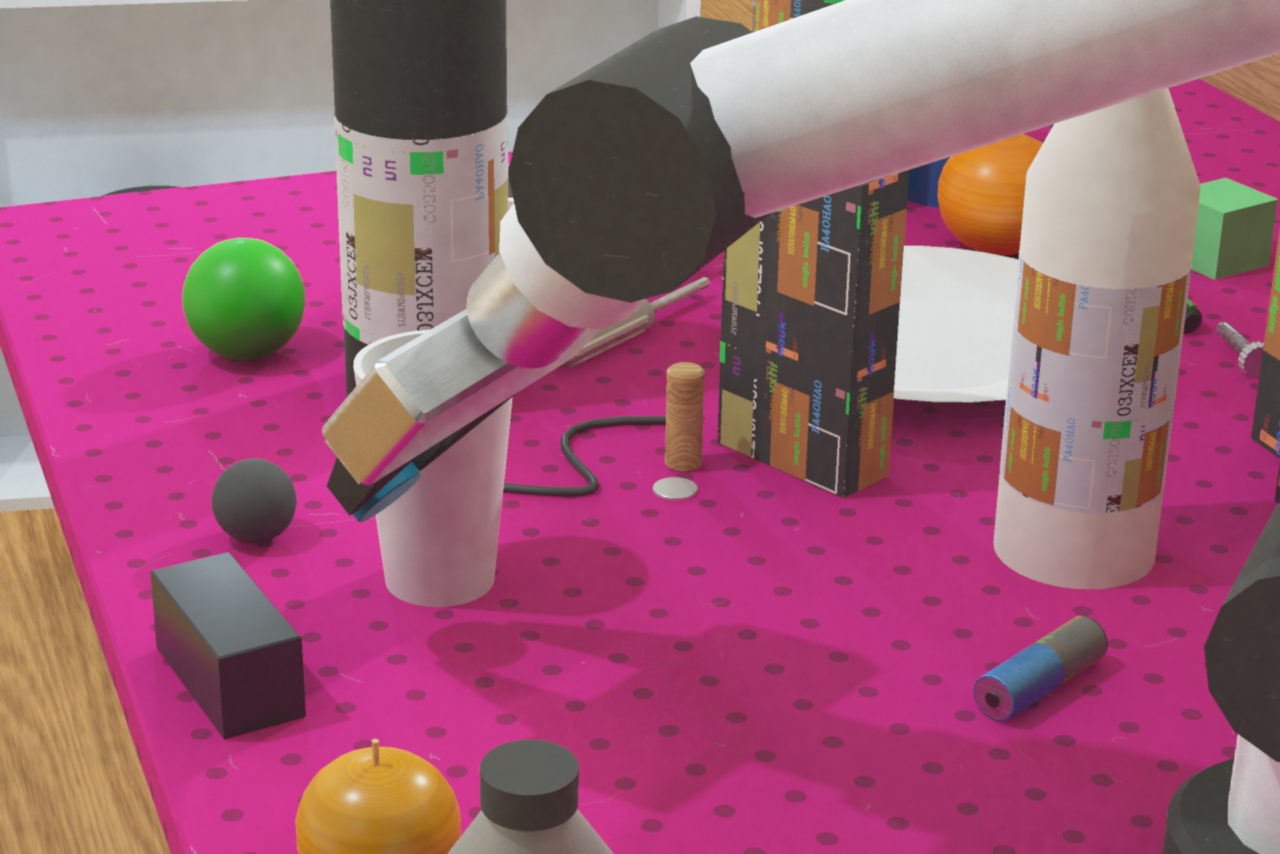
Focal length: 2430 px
How far does the spot at pixel (485, 835) lie from the point of view of this shot? Answer in mm. Digits only.
735
Camera-to-battery at (1040, 668) range? Answer in mm. Digits only.
1024
Checking: how far is the spot at pixel (465, 16) from my camera right now? Answer in mm. Digits only.
1185
Depth of the spot at pixel (436, 791) from the viewer? Answer in mm. Digits only.
885
between the bolt at (1244, 348) and the spot at pixel (492, 467) which is further from camera
bolt at (1244, 348)
